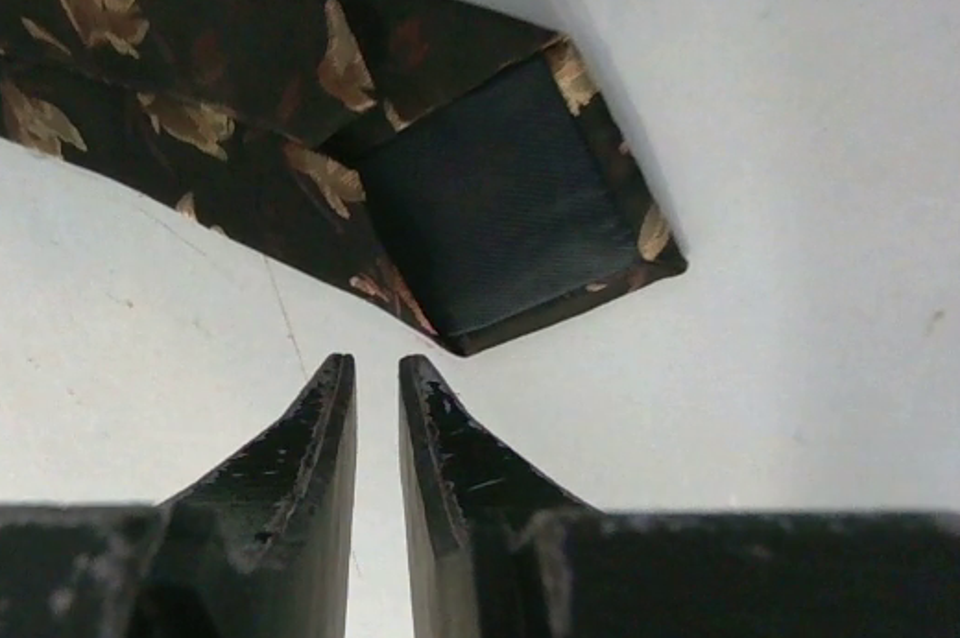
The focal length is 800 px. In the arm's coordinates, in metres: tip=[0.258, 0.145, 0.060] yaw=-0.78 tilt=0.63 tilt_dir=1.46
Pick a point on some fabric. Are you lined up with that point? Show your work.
Fabric: pixel (231, 72)
Where the gripper would land if lowered vertically: (456, 280)
Offset right in the picture: about -0.054 m
Offset up in the picture: about 0.046 m
Picture right, in the arm's axes = (cos(yaw), sin(yaw)) = (cos(-0.78), sin(-0.78)) = (0.711, -0.703)
Picture up, in the arm's axes = (-sin(yaw), cos(yaw)) = (0.703, 0.711)
Move = offset right * picture right + offset up * picture up = -0.054 * (0.711, -0.703) + 0.046 * (0.703, 0.711) = (-0.006, 0.071) m
Target = tip + move = (0.258, 0.145) + (-0.006, 0.071) = (0.252, 0.216) m
Distance to move = sqrt((-0.006)^2 + 0.071^2) = 0.071 m
Lined up (within 0.02 m)? 0.071 >= 0.02, so no
